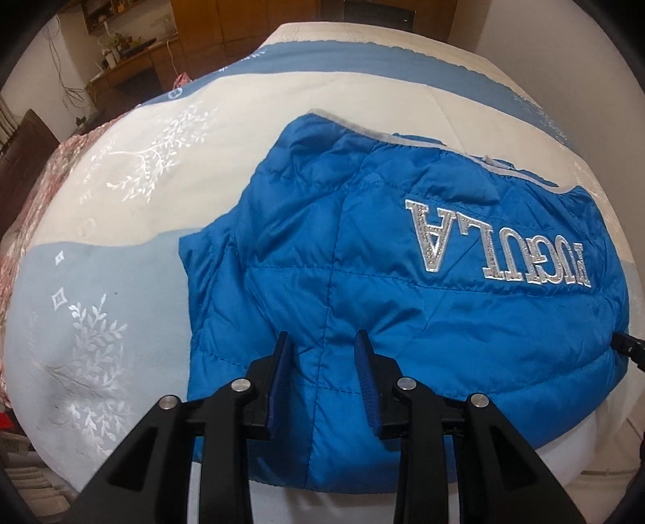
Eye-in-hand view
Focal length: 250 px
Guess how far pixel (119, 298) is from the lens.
About 187 millimeters.
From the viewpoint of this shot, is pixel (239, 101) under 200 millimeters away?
No.
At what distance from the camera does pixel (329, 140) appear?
About 175 millimeters.
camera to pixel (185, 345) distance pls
About 167 millimeters.
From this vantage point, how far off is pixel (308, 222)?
About 148 millimeters.
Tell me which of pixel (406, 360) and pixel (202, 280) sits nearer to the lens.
Pixel (406, 360).
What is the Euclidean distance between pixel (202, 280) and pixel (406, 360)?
About 127 millimeters.
